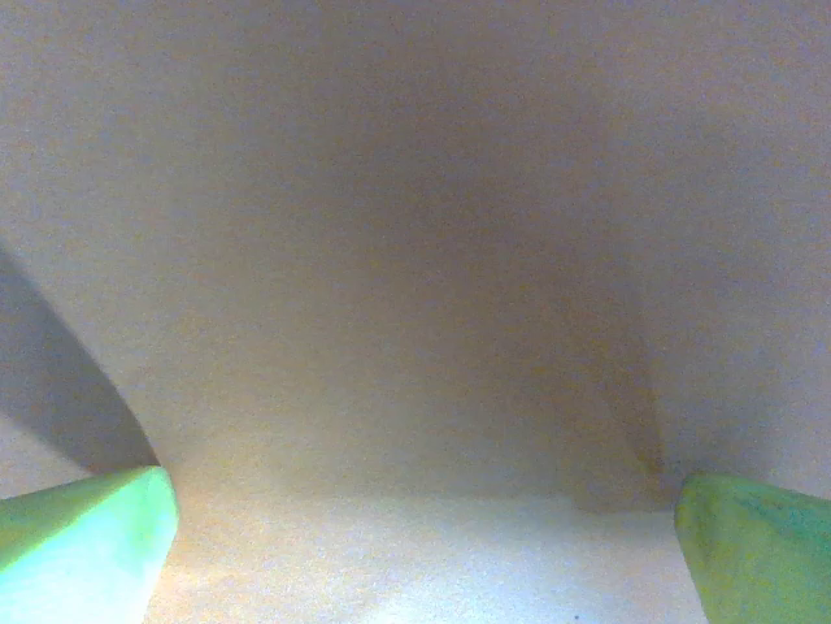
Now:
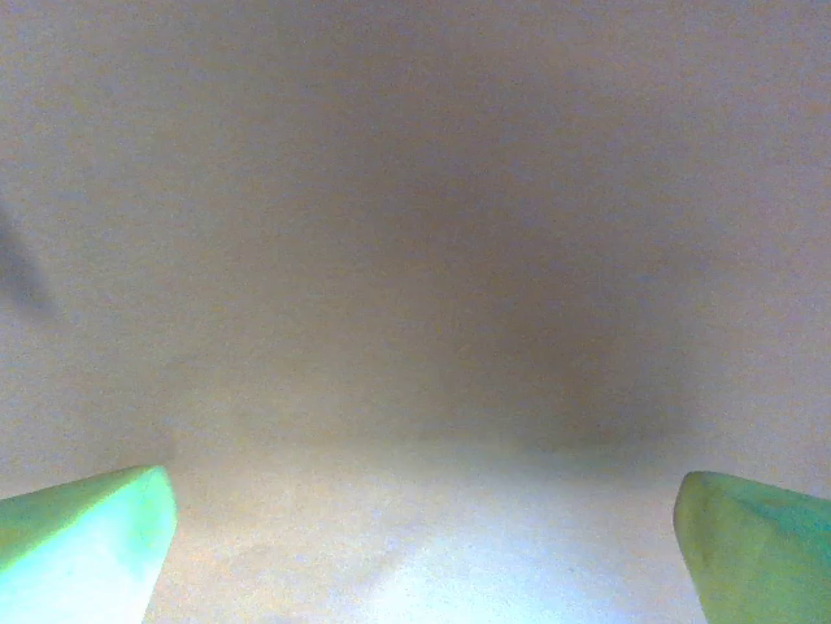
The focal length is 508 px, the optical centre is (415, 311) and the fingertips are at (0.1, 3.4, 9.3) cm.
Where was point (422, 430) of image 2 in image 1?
[415, 463]
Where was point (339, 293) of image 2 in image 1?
[329, 304]
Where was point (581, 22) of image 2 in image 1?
out of view
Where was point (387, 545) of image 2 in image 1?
[371, 582]
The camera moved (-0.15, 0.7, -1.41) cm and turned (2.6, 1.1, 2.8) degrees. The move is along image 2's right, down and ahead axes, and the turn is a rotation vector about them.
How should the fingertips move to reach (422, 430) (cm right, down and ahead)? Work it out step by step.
Same point in image 1: (415, 463)
Lens distortion: small
Without the rotation = (415, 463) rotated by (-2.6, -1.1, -2.8) degrees = (413, 489)
Shift in y = 489 − 430 = 59 px
Pixels from centre = 489 − 311 = 178 px
Depth = (focal length × move down − pixels from centre × move ahead) / shift = (508 × 0.7 − 178 × (-1.41)) / 59 = (355.6 − (-250.98)) / 59 = 606.58 / 59 = 10.3 cm
Right of the camera = (x − centre x) × depth / focal length = (422 − 415) × 10.3 / 508 = 0.1 cm
Down from the camera = (y − centre y) × depth / focal length = (430 − 311) × 10.3 / 508 = 2.4 cm
From the fingertips = (right, down, depth) − fingertips = (0.1, 2.4, 10.3) − (0.1, 3.4, 9.3) = (0.0, -1.0, 1.0) cm
Is that point where the fingertips would close? maybe
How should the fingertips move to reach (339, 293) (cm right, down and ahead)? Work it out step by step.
Same point in image 1: (329, 304)
Lens distortion: small
Without the rotation = (329, 304) rotated by (-2.6, -1.1, -2.8) degrees = (319, 332)
Shift in y = 332 − 293 = 39 px
Pixels from centre = 332 − 311 = 21 px
Depth = (focal length × move down − pixels from centre × move ahead) / shift = (508 × 0.7 − 21 × (-1.41)) / 39 = (355.6 − (-29.61)) / 39 = 385.21 / 39 = 9.9 cm
Right of the camera = (x − centre x) × depth / focal length = (339 − 415) × 9.9 / 508 = -1.5 cm
Down from the camera = (y − centre y) × depth / focal length = (293 − 311) × 9.9 / 508 = -0.4 cm
From the fingertips = (right, down, depth) − fingertips = (-1.5, -0.4, 9.9) − (0.1, 3.4, 9.3) = (-1.6, -3.8, 0.6) cm
Is that point where the fingertips would close? no
